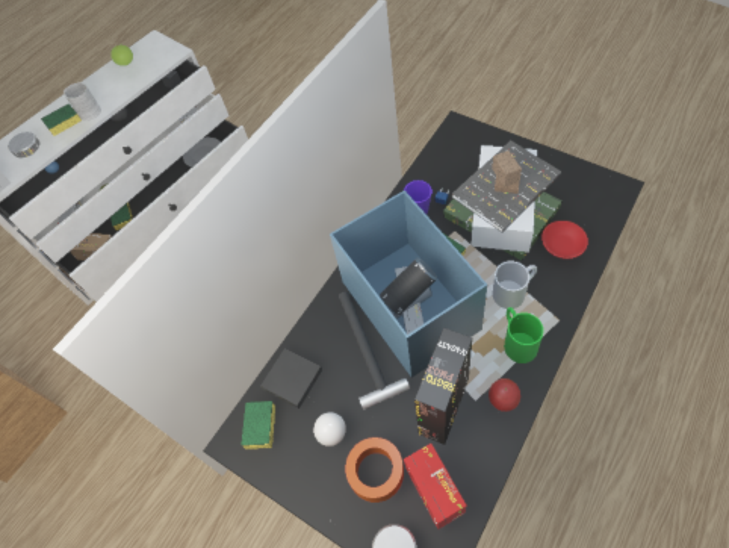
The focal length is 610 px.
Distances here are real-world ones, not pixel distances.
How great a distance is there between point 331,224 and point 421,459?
0.885 m

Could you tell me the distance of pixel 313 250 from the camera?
6.191 feet

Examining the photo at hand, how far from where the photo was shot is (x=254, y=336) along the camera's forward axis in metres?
1.804

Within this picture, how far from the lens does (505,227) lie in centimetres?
140.9

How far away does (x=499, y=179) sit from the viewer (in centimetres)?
143.9

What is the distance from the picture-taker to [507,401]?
4.232 ft

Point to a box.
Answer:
(507, 168)

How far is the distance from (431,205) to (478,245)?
19.5cm

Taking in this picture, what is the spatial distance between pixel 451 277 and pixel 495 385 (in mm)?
258

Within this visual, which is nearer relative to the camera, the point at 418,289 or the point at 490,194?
the point at 418,289

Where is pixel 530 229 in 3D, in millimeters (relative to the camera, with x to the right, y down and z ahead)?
(387, -104, 1409)

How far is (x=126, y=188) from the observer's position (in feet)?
6.895

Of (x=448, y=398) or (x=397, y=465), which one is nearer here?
(x=448, y=398)

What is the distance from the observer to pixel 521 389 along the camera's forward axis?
135.5 cm

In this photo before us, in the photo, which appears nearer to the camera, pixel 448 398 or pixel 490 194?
pixel 448 398

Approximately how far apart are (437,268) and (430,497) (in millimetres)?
511

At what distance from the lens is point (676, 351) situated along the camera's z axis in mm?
2065

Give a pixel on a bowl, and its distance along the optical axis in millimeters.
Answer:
[564, 239], 1521 millimeters

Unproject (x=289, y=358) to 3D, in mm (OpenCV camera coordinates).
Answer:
(-169, 189, 1426)
